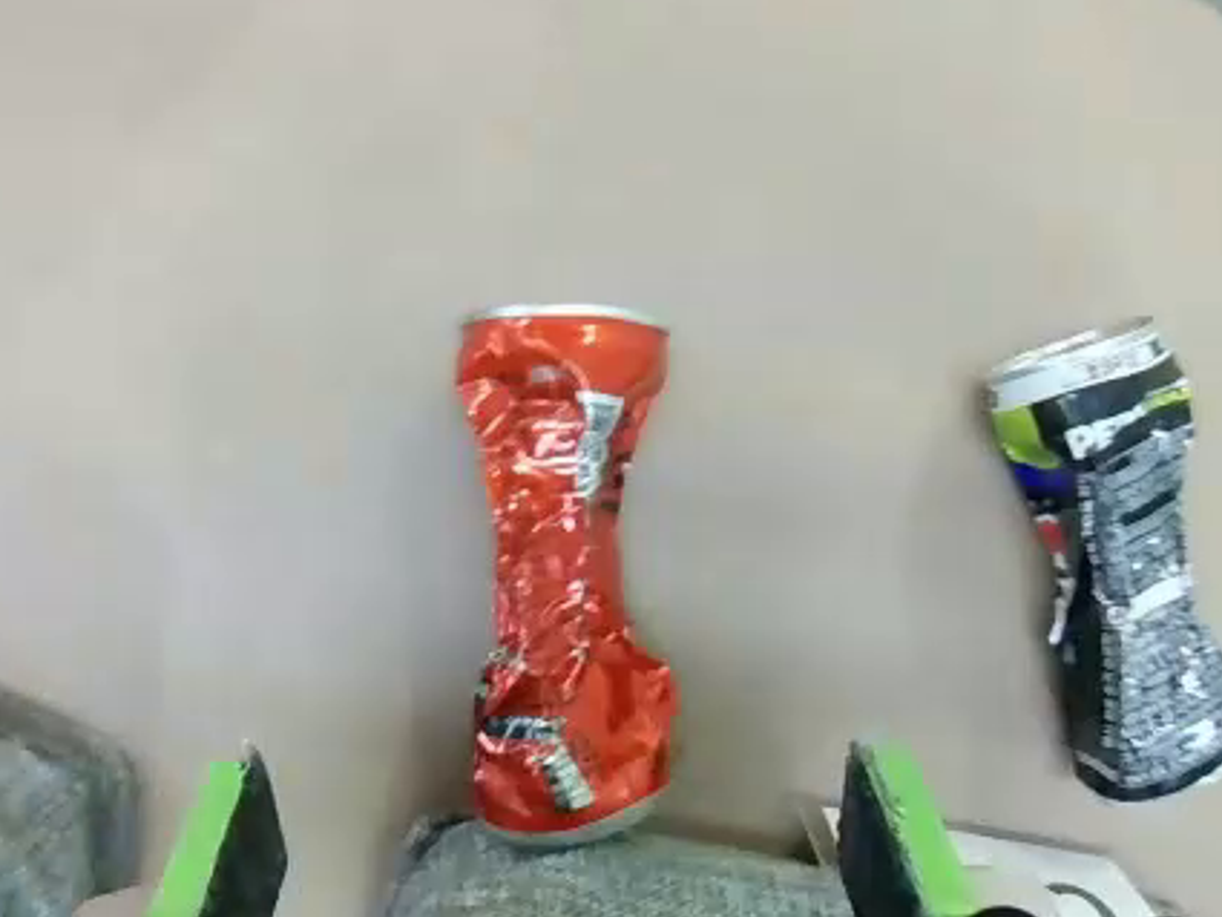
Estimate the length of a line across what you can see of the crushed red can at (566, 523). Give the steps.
True size ~ 12.2 cm
Endpoints: (560, 307), (577, 841)
Apparent size = sqrt((577 - 560)**2 + (841 - 307)**2) = 534 px
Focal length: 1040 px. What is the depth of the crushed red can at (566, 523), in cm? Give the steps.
Depth = focal length * true size / apparent size = 1040 * 12.2 / 534 = 23.8 cm
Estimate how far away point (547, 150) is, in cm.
28.1
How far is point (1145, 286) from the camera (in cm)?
29.4
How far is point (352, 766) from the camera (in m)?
0.28
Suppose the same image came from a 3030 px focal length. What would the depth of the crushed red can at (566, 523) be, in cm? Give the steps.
Depth = focal length * true size / apparent size = 3030 * 12.2 / 534 = 69.2 cm
